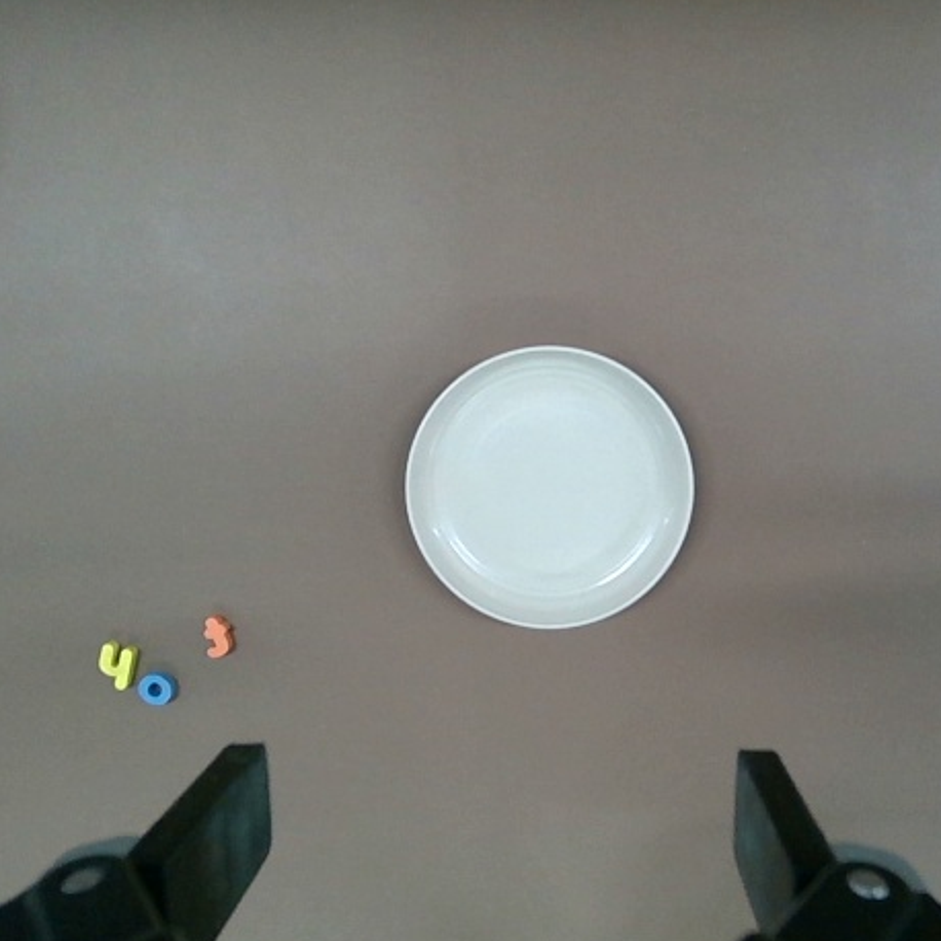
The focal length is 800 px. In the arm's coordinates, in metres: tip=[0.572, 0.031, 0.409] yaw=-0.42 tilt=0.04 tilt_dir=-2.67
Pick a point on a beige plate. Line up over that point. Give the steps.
Beige plate: at (551, 485)
Where the gripper would land: (554, 478)
Error right in the picture ≈ -0.002 m
Error up in the picture ≈ -0.005 m
Picture right, in the arm's axes = (cos(yaw), sin(yaw)) = (cos(-0.42), sin(-0.42)) = (0.913, -0.408)
Picture up, in the arm's axes = (-sin(yaw), cos(yaw)) = (0.408, 0.913)
Move = error right × picture right + error up × picture up = -0.002 × (0.913, -0.408) + (-0.005) × (0.408, 0.913) = (-0.004, -0.004) m
Target = tip + move = (0.572, 0.031) + (-0.004, -0.004) = (0.568, 0.027) m
Length of the move = √((-0.004)² + (-0.004)²) = 0.006 m
Lined up already (within 0.02 m)? 0.006 < 0.02, so yes
